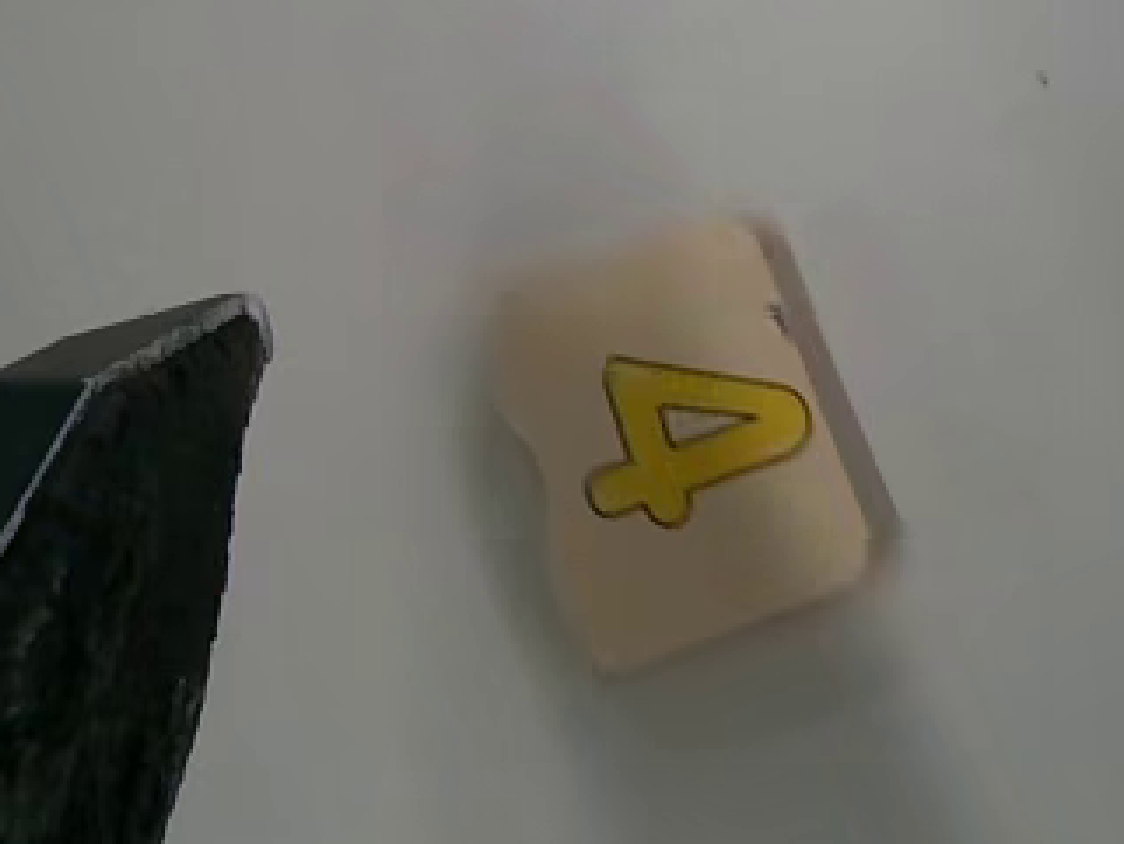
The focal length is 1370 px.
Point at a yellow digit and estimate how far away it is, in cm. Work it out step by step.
Pixel: (765, 418)
Edges: (688, 519), (713, 371)
Size in the image = sqrt((713 - 688)^2 + (519 - 371)^2) = 150 px
Actual size ≈ 1.4 cm
Depth = focal length * actual size / size in the image = 1370 * 1.4 / 150 = 12.8 cm
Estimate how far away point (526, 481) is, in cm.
12.6
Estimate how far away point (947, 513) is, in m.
0.122
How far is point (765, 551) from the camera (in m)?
0.122
